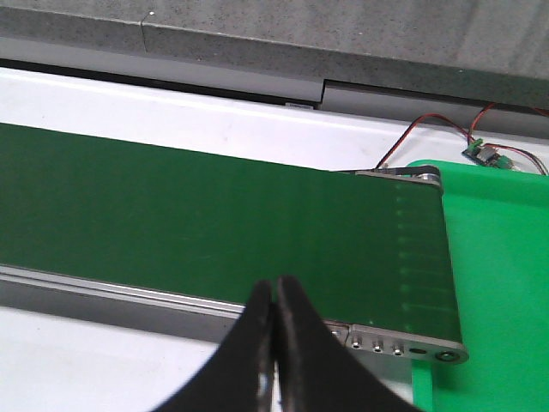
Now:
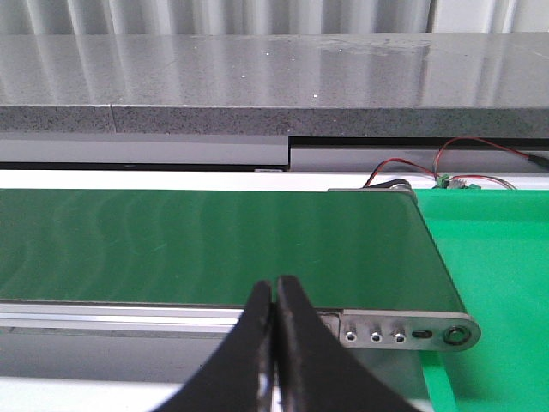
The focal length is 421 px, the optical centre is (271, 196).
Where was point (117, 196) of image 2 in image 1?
[152, 155]
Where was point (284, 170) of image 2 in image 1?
[315, 108]
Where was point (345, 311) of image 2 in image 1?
[354, 326]
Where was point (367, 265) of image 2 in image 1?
[381, 274]
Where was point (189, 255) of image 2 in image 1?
[220, 240]
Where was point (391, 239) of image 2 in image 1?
[409, 245]
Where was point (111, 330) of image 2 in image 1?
[151, 306]
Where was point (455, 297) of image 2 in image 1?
[454, 322]
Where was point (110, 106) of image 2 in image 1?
[140, 25]
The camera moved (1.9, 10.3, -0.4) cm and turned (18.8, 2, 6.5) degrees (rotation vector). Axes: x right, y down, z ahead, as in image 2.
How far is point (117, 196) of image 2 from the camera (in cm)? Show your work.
In image 1: (152, 155)
Lens distortion: small
Without the rotation = (152, 155) rotated by (-18.8, -2, -6.5) degrees = (136, 310)
Disparity in y = 310 − 196 = 114 px
Pixels from centre = 310 − 196 = 114 px
Depth = (focal length × move down − pixels from centre × move ahead) ÷ disparity = (421 × 10.3 − 114 × (-0.4)) ÷ 114 = (4336.3 − (-45.6)) ÷ 114 = 4381.9 ÷ 114 = 38.4 cm
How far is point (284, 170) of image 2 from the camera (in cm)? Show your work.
In image 1: (315, 108)
Lens distortion: small
Without the rotation = (315, 108) rotated by (-18.8, -2, -6.5) degrees = (297, 244)
Disparity in y = 244 − 170 = 74 px
Pixels from centre = 244 − 196 = 48 px
Depth = (focal length × move down − pixels from centre × move ahead) ÷ disparity = (421 × 10.3 − 48 × (-0.4)) ÷ 74 = (4336.3 − (-19.2)) ÷ 74 = 4355.5 ÷ 74 = 58.9 cm
